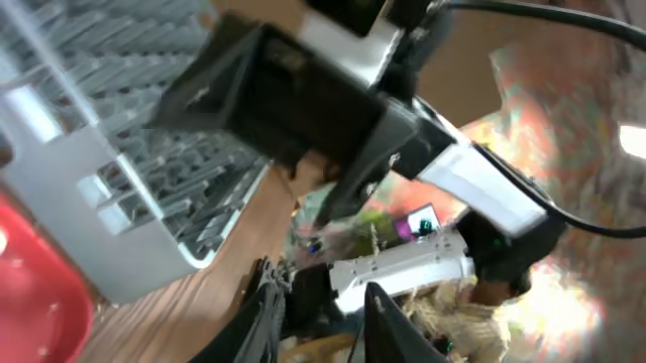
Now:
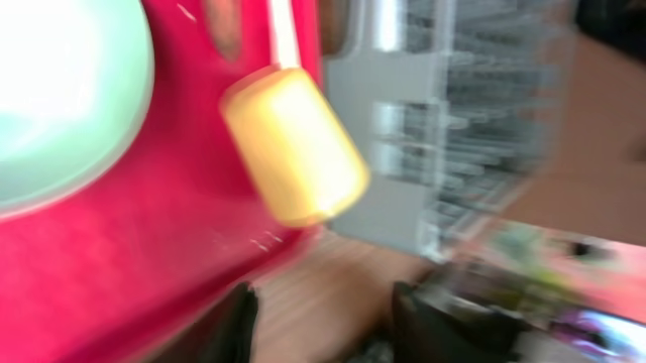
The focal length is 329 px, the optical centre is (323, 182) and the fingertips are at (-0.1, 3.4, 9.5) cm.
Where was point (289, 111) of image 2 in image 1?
out of view
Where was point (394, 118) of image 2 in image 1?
[95, 185]
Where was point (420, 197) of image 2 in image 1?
[157, 230]
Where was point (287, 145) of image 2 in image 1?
out of view
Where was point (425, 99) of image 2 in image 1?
[110, 158]
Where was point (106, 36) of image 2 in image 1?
out of view
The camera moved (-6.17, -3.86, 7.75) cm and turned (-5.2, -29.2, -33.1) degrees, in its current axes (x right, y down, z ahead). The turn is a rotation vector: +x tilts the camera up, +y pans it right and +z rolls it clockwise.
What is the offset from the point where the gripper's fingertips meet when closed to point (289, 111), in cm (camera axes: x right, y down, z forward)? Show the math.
Match in image 1: out of view, so can't triangulate
Depth by eye ~ 16.3 cm
Right of the camera = (x - centre x) * depth / focal length = (289 - 323) * 16.3 / 329 = -1.7 cm
Down from the camera = (y - centre y) * depth / focal length = (111 - 182) * 16.3 / 329 = -3.5 cm
Offset = (right, down, depth) - fingertips = (-1.7, -3.5, 16.3) - (-0.1, 3.4, 9.5) = (-1.6, -6.9, 6.8) cm
Would the fingertips close on that exact spot? no
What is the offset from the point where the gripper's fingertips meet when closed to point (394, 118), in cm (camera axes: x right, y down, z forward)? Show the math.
Match in image 1: (95, 185)
Lens distortion: small
Without the rotation = (95, 185) rotated by (5.2, 29.2, 33.1) degrees = (318, 95)
Shift in x = 318 - 394 = -76 px
Pixels from centre = 318 - 323 = -5 px
Depth = (focal length * move right - pixels from centre * move ahead) / shift = (329 * (-6.17) - (-5) * 7.75) / (-76) = (-2029.93 - (-38.75)) / (-76) = -1991.18 / (-76) = 26.2 cm
Right of the camera = (x - centre x) * depth / focal length = (394 - 323) * 26.2 / 329 = 5.7 cm
Down from the camera = (y - centre y) * depth / focal length = (118 - 182) * 26.2 / 329 = -5.1 cm
Offset = (right, down, depth) - fingertips = (5.7, -5.1, 26.2) - (-0.1, 3.4, 9.5) = (5.8, -8.5, 16.7) cm
Would the fingertips close on that exact spot? no
